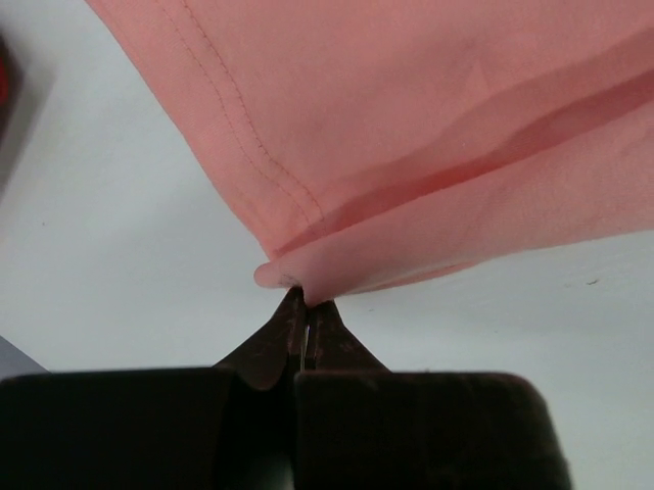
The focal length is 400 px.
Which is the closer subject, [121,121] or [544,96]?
[544,96]

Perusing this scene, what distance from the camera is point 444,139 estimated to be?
0.115 metres

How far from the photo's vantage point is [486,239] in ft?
0.383

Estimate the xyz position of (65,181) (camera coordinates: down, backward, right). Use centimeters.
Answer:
(-3.0, -17.1, -11.4)

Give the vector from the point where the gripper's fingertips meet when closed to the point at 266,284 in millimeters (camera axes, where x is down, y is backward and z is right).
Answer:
(-2, -23, -22)

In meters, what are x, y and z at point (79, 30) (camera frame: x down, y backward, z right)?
(-0.071, -0.127, -0.080)

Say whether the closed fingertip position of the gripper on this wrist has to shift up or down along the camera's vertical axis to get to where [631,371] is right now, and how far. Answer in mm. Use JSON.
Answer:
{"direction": "down", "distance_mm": 29}

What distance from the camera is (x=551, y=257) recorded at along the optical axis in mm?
128

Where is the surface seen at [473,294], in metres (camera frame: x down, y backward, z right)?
(0.016, -0.146, 0.053)

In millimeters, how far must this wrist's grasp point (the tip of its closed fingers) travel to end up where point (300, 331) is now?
49

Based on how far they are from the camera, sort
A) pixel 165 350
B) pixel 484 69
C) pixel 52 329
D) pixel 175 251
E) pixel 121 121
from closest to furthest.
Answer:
pixel 484 69
pixel 121 121
pixel 175 251
pixel 165 350
pixel 52 329

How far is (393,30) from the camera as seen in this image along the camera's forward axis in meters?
0.101

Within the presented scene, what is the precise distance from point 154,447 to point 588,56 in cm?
11.5

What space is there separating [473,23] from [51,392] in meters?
0.108

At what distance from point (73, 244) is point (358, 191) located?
0.153 m

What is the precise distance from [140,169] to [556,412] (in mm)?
202

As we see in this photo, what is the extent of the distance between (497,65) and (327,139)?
0.051 metres

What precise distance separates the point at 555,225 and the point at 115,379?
0.112 metres

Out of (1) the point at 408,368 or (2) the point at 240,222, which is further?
(1) the point at 408,368

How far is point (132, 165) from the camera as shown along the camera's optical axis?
0.156m

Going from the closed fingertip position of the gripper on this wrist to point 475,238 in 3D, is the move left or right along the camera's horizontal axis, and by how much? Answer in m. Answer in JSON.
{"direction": "right", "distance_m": 0.049}

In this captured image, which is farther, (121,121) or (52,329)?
(52,329)

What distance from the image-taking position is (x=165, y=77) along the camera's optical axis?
12.7 cm

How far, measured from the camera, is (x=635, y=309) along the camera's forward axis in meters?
0.131

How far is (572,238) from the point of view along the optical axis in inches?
4.42

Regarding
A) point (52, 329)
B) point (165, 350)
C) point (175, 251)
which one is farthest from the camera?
point (52, 329)

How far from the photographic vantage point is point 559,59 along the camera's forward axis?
3.78 inches
